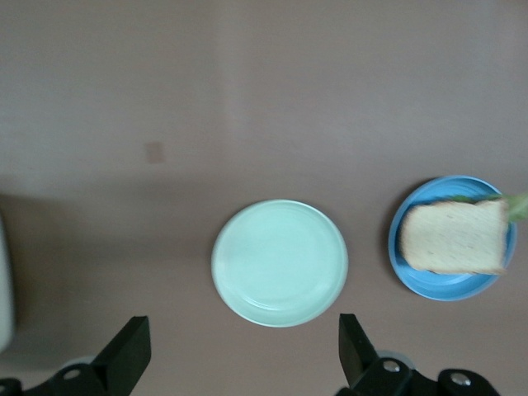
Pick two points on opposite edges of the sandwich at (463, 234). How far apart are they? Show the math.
Physical span: about 11.2 cm
Opposite edges: (463, 197), (463, 272)
Span in the image = 272 - 197 = 75 px
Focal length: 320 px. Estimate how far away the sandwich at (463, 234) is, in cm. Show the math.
Distance = focal length * physical span / span in the image = 320 * 11.2 / 75 = 47.8 cm
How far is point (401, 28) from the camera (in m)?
0.46
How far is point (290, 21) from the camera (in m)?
0.45
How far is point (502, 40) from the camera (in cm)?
46.6
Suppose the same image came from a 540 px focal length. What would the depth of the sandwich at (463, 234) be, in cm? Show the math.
Distance = focal length * physical span / span in the image = 540 * 11.2 / 75 = 80.6 cm
